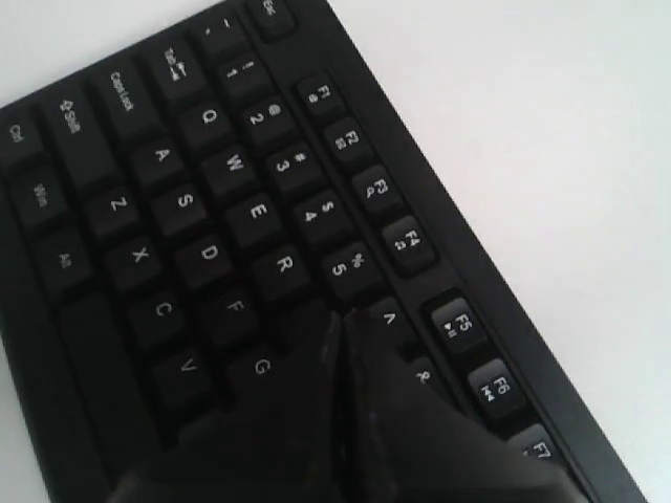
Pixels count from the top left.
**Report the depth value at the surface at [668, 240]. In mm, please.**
Approx. 174 mm

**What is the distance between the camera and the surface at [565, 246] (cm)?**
Approx. 17.4 cm

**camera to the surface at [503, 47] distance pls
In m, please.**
Approx. 0.196 m

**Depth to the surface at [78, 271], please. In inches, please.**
Approx. 6.3 in

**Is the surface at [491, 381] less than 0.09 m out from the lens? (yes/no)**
No

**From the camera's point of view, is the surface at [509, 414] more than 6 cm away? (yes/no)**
Yes

